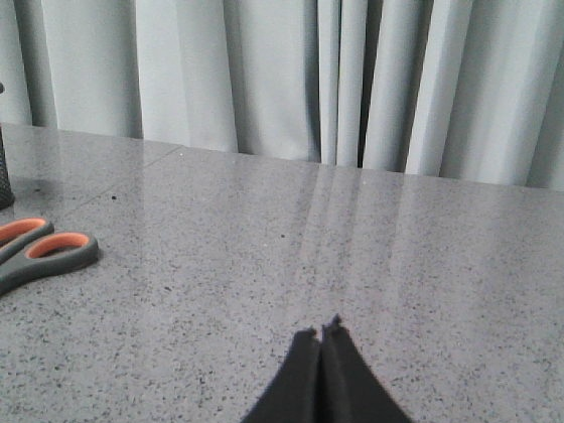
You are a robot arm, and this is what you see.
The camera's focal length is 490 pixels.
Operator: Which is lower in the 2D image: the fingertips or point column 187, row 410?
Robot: Point column 187, row 410 is lower in the 2D image.
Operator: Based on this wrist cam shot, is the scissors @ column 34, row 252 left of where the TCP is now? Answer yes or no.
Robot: yes
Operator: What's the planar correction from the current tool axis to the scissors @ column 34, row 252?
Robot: You'd move 194 millimeters to the left and 60 millimeters down.
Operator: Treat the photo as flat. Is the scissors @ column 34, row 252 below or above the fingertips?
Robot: The scissors @ column 34, row 252 appears above the fingertips in the photo.
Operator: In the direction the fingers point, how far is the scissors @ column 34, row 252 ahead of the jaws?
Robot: Close to 213 millimeters.
